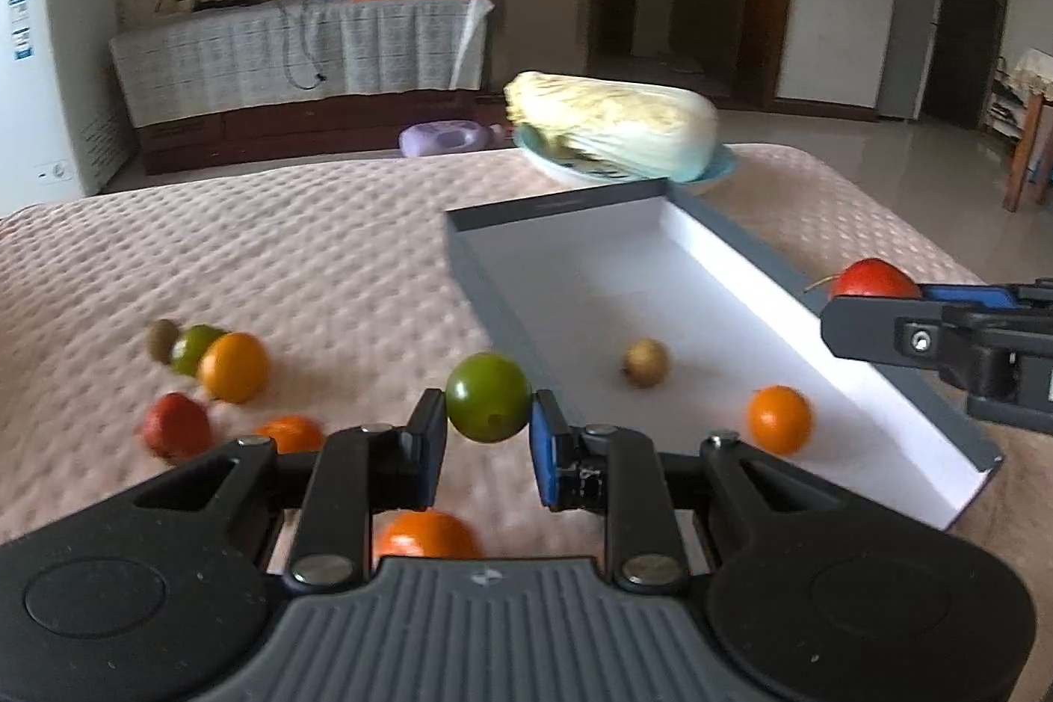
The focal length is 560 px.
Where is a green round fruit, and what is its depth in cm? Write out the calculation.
Pixel: (488, 392)
Opposite edges: (488, 353), (488, 442)
Size in the image = 442 - 353 = 89 px
True size ≈ 2.5 cm
Depth = focal length · true size / size in the image = 560 · 2.5 / 89 = 15.7 cm
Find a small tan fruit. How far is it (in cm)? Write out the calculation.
Pixel: (646, 362)
Opposite edges: (628, 380), (664, 345)
Size in the image = √((664 - 628)² + (380 - 345)²) = 50 px
True size ≈ 2.5 cm
Depth = focal length · true size / size in the image = 560 · 2.5 / 50 = 28.0 cm
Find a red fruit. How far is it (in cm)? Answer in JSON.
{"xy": [176, 430], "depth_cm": 21.4}
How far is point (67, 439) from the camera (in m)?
0.225
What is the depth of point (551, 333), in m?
0.309
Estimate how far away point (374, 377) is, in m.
0.284
